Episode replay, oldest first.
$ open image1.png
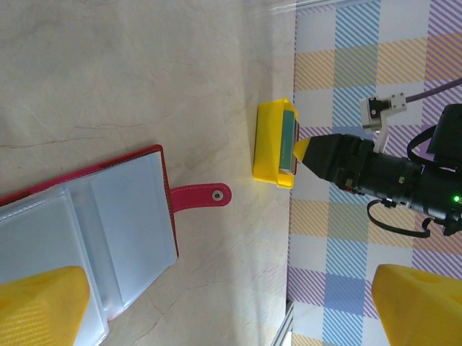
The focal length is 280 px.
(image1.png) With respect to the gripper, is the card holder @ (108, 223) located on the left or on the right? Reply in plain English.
Measured against the claw, the card holder @ (108, 223) lies left.
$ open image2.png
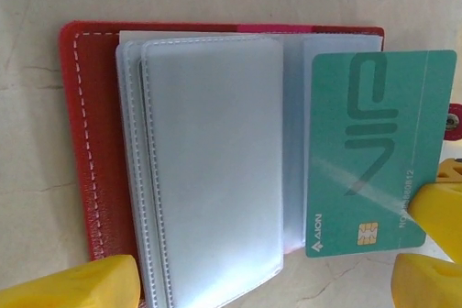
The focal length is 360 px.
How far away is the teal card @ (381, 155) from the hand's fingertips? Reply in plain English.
The teal card @ (381, 155) is located 7.1 centimeters from the end effector's fingertips.
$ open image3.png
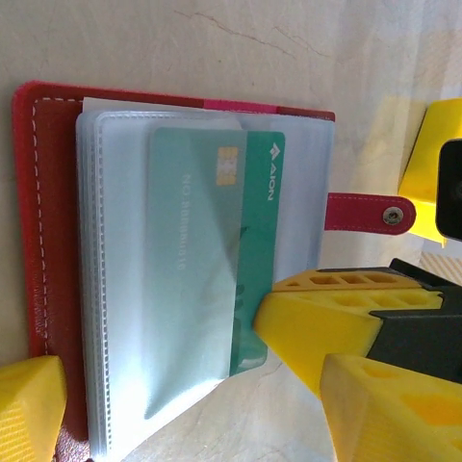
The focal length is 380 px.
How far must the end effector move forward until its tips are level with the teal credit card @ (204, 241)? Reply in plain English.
To be level with the teal credit card @ (204, 241), the gripper must still advance 2.7 centimeters.
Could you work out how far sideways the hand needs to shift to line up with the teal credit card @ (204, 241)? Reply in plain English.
With respect to the gripper tips, the lateral displacement of the teal credit card @ (204, 241) is 0.4 centimeters right.
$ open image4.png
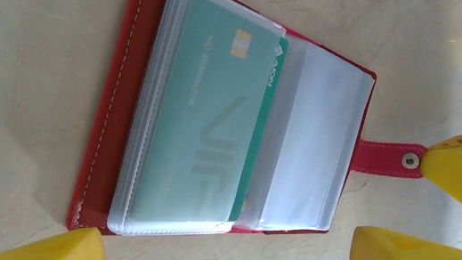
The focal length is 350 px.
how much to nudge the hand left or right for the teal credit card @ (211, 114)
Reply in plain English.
Centering the tool tip on the teal credit card @ (211, 114) calls for a sideways translation of 0.5 centimeters left.
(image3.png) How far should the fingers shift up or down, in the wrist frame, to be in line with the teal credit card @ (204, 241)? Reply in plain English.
For the arm to point straight at the teal credit card @ (204, 241), its up/down shift in the gripper's own frame is 2.3 centimeters up.
